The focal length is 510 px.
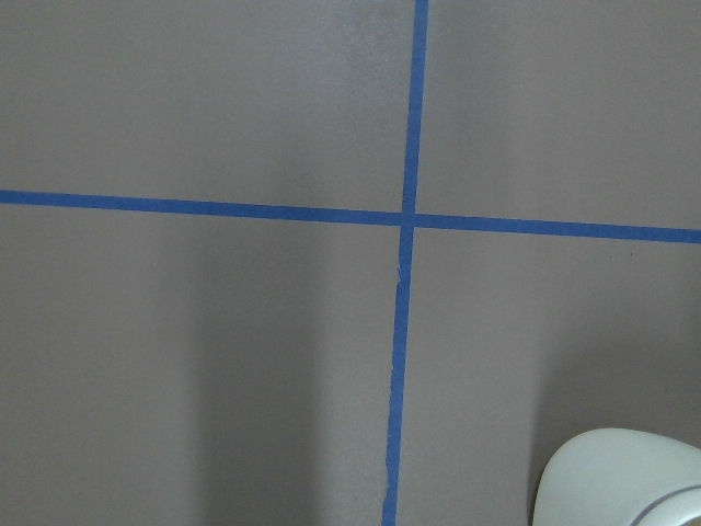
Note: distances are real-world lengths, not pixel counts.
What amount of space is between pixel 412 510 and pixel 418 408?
0.075 metres

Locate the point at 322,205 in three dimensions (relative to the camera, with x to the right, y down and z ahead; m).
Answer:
(-0.022, -0.042, 0.378)

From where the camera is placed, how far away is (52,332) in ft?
1.253

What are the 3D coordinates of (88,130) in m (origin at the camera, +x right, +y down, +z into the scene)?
(-0.201, -0.099, 0.385)

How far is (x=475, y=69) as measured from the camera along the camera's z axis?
1.234ft

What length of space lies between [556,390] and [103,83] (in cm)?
41.0

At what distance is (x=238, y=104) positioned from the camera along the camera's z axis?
0.381 metres

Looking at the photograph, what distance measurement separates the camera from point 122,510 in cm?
37.7

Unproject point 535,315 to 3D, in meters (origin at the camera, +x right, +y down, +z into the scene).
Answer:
(0.134, 0.039, 0.371)

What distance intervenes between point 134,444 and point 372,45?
1.140 feet

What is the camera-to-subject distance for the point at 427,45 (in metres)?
0.378

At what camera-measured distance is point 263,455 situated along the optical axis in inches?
14.75

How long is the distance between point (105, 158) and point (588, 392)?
399 mm

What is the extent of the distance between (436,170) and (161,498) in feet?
1.043

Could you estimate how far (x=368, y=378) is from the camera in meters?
0.373

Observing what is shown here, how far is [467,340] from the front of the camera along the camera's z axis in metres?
0.372

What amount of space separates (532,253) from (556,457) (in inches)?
5.62

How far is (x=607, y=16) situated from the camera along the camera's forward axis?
0.374m
